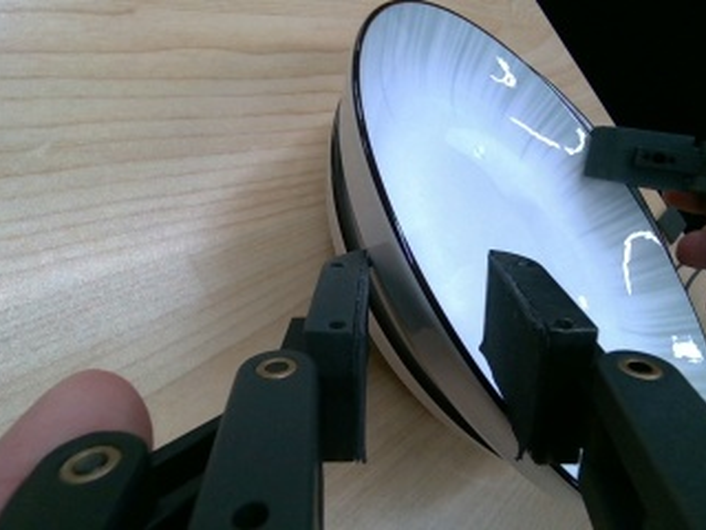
Euclidean pixel (303, 113)–pixel (453, 394) (millimeters): 128
direct distance pixel (475, 113)–pixel (451, 208) (millimeters): 51
lens-to-pixel (475, 113) distance (millimeters): 212
far object pixel (404, 29) vs pixel (453, 394): pixel (404, 29)
pixel (294, 155) depth (millimeters): 176
